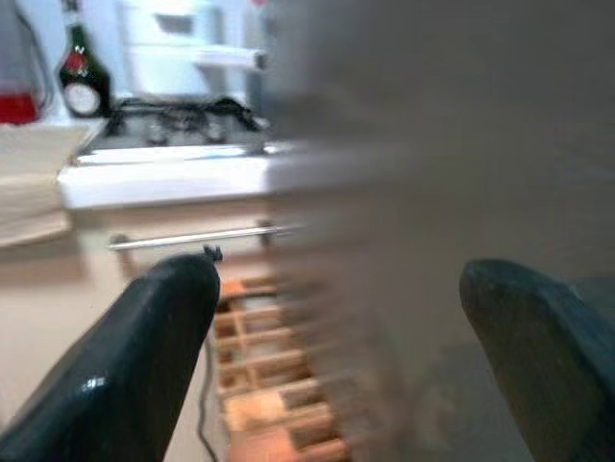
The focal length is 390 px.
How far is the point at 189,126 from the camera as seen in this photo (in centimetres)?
60.6

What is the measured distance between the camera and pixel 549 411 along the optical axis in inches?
2.74

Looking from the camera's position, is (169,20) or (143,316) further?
(169,20)

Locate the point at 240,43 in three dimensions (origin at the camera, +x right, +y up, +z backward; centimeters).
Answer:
(-14.2, 39.2, -81.6)

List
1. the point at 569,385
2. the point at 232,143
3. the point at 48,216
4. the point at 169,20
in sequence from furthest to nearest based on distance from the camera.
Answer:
1. the point at 169,20
2. the point at 232,143
3. the point at 48,216
4. the point at 569,385

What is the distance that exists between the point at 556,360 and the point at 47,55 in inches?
40.24

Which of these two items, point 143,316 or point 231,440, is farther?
point 231,440

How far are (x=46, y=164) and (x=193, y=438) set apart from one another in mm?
479

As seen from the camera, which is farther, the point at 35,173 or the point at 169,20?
the point at 169,20

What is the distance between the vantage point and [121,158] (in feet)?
1.581

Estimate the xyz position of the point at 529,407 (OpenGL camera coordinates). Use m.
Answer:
(0.043, -0.034, -0.075)

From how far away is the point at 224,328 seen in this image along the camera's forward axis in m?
0.481

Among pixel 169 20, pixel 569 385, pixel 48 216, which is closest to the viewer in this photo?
pixel 569 385

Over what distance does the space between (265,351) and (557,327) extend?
1.313ft

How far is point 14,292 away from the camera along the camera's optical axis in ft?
1.523

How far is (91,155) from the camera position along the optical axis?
18.76 inches

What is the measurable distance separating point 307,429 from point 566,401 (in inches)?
12.39

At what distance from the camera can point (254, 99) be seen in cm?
83.0

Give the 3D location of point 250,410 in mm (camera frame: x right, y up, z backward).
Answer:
(-53, -164, -356)

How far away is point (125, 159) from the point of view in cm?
48.2

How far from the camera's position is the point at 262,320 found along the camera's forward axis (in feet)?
1.592

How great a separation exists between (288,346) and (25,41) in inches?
30.71

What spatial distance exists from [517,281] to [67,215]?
46.8 centimetres
